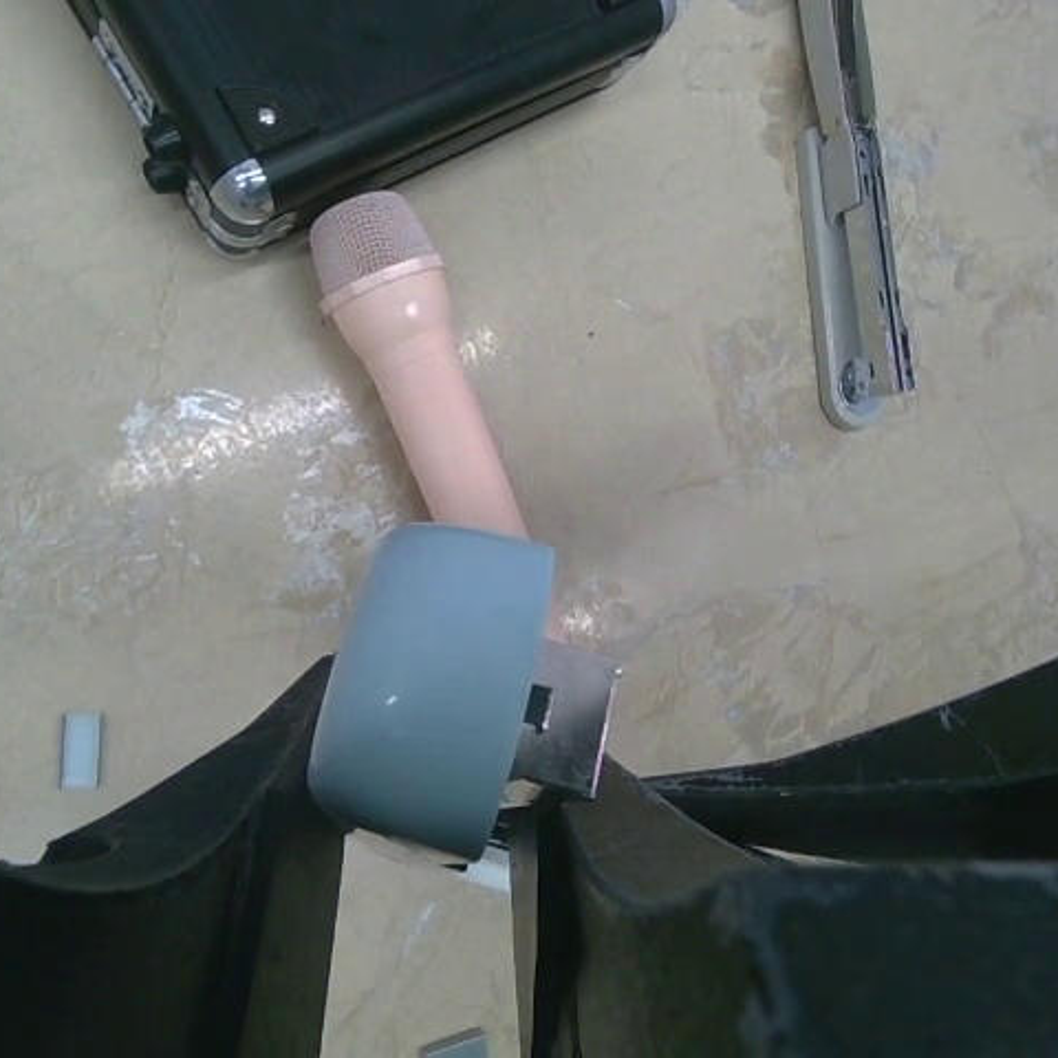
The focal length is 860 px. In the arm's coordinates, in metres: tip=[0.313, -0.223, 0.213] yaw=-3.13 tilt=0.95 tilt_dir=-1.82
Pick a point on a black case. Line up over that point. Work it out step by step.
Black case: at (278, 109)
Where the gripper would land: (273, 630)
Offset right in the picture ≈ -0.010 m
Offset up in the picture ≈ 0.171 m
Picture right, in the arm's axes = (cos(yaw), sin(yaw)) = (cos(-3.13), sin(-3.13)) = (-1.000, -0.012)
Picture up, in the arm's axes = (-sin(yaw), cos(yaw)) = (0.012, -1.000)
Move = offset right × picture right + offset up × picture up = -0.010 × (-1.000, -0.012) + 0.171 × (0.012, -1.000) = (0.012, -0.171) m
Goal = tip + move = (0.313, -0.223) + (0.012, -0.171) = (0.325, -0.394) m
Length of the move = √(0.012² + (-0.171)²) = 0.171 m
Lined up before the move (within 0.02 m)? 0.171 ≥ 0.02, so no
